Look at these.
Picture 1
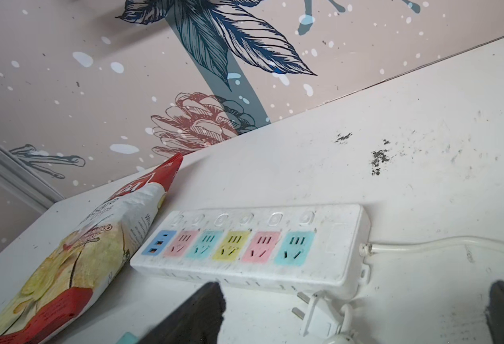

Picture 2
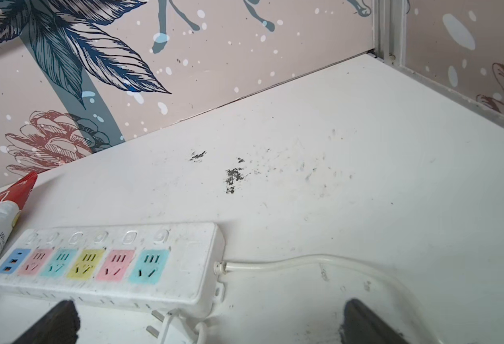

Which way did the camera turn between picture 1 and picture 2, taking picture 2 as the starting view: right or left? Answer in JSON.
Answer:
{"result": "left"}
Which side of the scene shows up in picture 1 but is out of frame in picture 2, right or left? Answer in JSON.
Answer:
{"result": "left"}
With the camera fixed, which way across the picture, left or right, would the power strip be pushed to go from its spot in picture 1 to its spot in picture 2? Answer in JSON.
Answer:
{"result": "left"}
